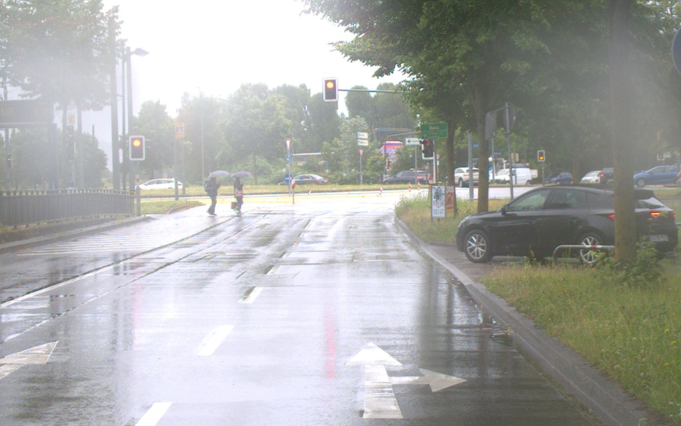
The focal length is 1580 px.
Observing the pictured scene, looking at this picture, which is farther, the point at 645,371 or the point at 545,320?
the point at 545,320

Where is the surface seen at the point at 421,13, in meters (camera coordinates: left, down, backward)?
(-1.92, -4.68, -37.45)

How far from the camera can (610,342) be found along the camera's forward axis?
13227 mm

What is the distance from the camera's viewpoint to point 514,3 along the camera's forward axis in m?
36.4

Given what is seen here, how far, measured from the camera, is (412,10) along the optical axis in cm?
3878

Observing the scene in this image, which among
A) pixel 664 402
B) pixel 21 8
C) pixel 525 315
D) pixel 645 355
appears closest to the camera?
pixel 664 402

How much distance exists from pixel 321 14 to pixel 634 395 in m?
29.6

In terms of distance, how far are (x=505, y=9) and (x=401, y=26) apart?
360 centimetres

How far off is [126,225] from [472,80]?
16.0 m

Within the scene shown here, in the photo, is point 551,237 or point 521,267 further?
point 521,267

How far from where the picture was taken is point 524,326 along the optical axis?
17005 mm

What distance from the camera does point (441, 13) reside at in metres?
36.3

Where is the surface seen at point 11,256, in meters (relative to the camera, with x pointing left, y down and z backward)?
(6.82, 0.91, -32.89)

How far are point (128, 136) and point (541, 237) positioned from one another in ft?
165

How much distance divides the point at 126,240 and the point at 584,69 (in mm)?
13503

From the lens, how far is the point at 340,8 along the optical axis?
37946 millimetres

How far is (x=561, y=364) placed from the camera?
13.6 metres

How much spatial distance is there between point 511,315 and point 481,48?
1834cm

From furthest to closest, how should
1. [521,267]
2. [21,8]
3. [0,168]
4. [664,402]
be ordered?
[21,8], [0,168], [521,267], [664,402]

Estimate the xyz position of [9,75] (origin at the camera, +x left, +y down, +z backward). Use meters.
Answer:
(8.03, -3.33, -38.58)

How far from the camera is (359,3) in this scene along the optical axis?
125ft

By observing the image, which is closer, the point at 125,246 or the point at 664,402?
the point at 664,402

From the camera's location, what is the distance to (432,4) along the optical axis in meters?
37.5
